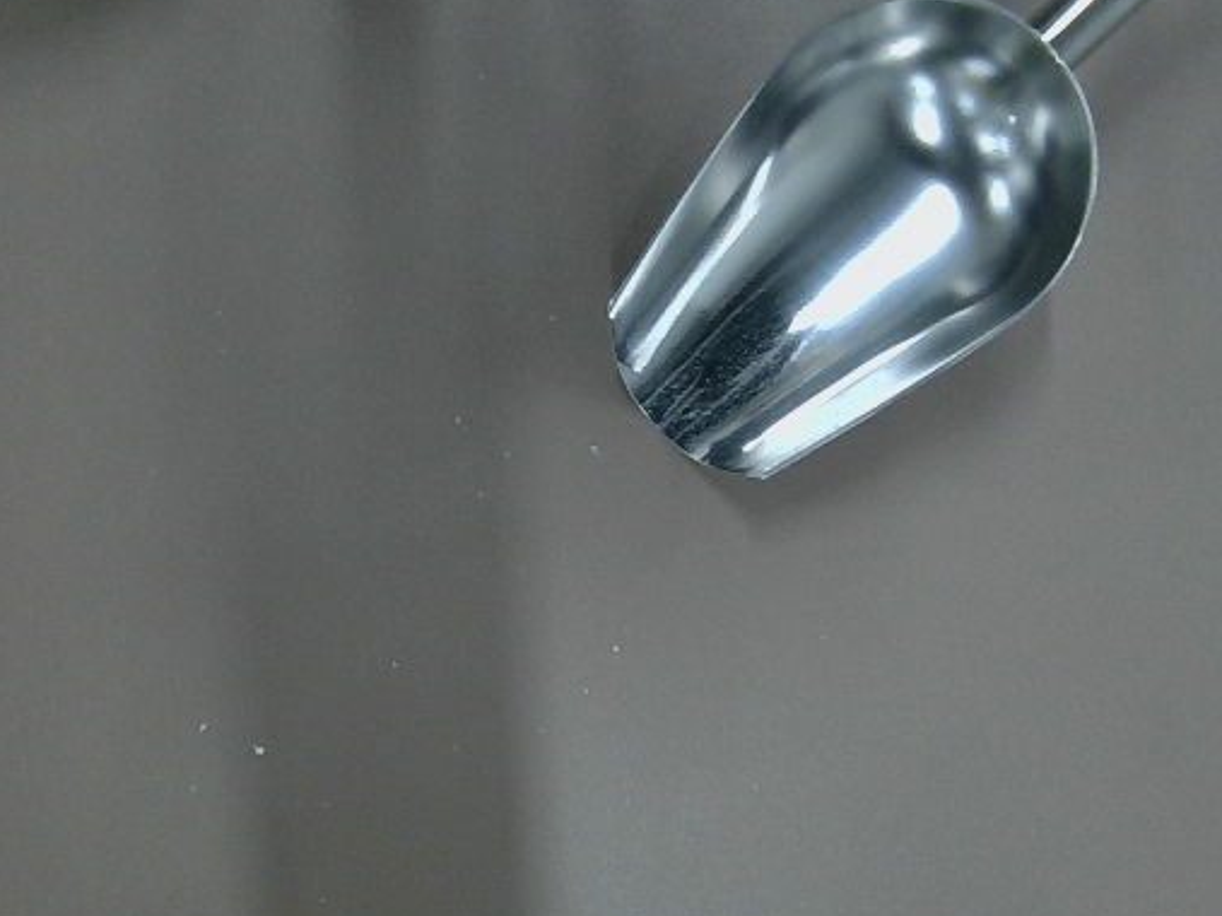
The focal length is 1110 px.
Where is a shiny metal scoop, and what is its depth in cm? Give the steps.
Pixel: (890, 203)
Opposite edges: (779, 69), (1050, 282)
Apparent span = sqrt((1050 - 779)^2 + (282 - 69)^2) = 345 px
True span: about 9.7 cm
Distance from the camera = focal length * true span / apparent span = 1110 * 9.7 / 345 = 31.2 cm
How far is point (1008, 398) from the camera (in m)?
0.345
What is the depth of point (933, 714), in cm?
34.8
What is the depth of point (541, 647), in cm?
35.1
